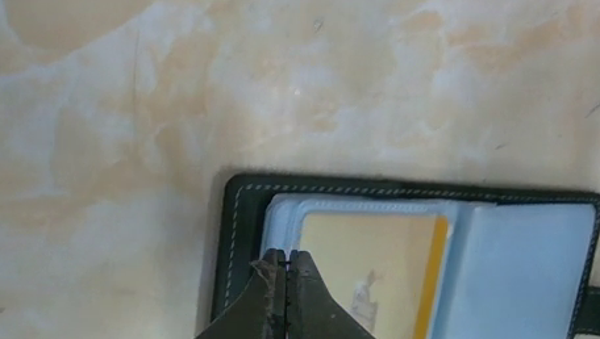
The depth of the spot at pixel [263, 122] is 16.3 cm.
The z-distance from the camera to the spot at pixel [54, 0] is 13.5 cm.
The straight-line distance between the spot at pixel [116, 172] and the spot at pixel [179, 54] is 3.5 cm.
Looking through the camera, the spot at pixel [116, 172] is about 14.9 cm away.
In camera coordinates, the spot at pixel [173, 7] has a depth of 14.6 cm.
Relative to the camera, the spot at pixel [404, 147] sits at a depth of 18.5 cm.
